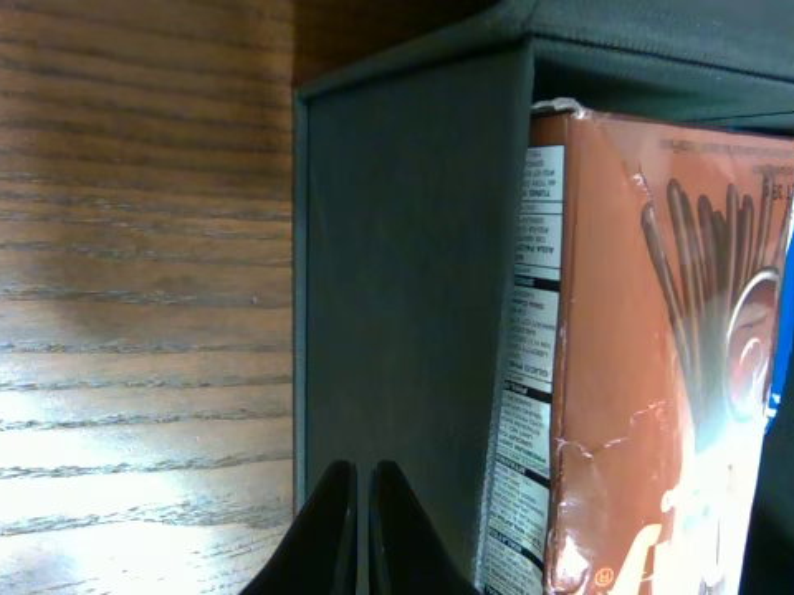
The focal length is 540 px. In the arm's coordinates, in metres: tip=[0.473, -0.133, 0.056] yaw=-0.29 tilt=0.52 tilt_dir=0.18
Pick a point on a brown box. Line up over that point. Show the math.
Brown box: pixel (640, 349)
Going straight down, the gripper lands at: (255, 372)
Gap right in the picture: about 0.041 m
Gap up in the picture: about 0.027 m
Picture right, in the arm's axes = (cos(yaw), sin(yaw)) = (cos(-0.29), sin(-0.29)) = (0.958, -0.286)
Picture up, in the arm's axes = (-sin(yaw), cos(yaw)) = (0.286, 0.958)
Move = gap right * picture right + gap up * picture up = 0.041 * (0.958, -0.286) + 0.027 * (0.286, 0.958) = (0.047, 0.014) m
Target = tip + move = (0.473, -0.133) + (0.047, 0.014) = (0.520, -0.119) m
Length of the move = sqrt(0.047^2 + 0.014^2) = 0.049 m
Lined up before moving (within 0.02 m)? 0.049 >= 0.02, so no
